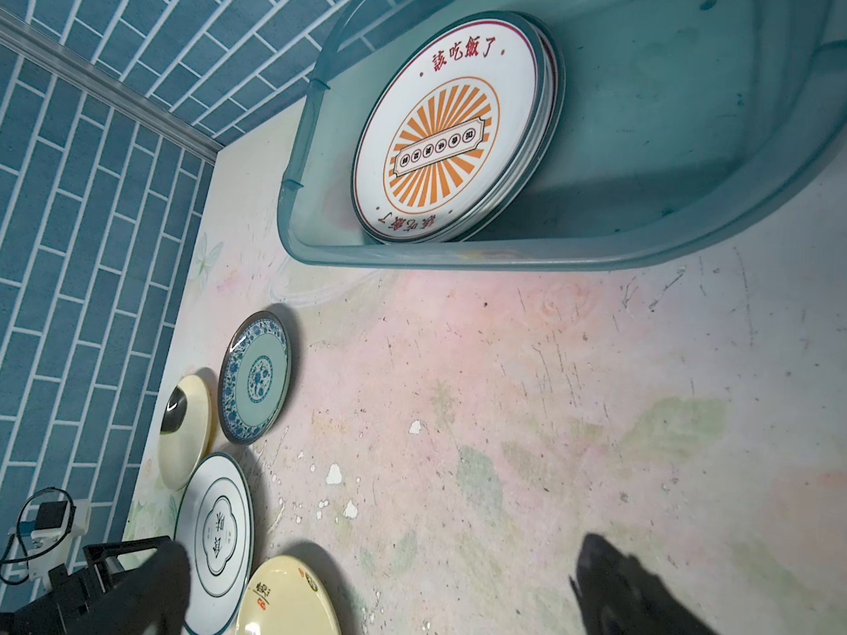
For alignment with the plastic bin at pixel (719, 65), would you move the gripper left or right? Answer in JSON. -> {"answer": "right"}
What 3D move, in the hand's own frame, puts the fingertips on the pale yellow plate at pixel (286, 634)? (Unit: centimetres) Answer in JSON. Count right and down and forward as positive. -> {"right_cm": -7.9, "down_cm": 30.7, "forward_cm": 14.4}
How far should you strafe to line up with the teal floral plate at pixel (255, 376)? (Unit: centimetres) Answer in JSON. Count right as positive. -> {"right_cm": -14.6}
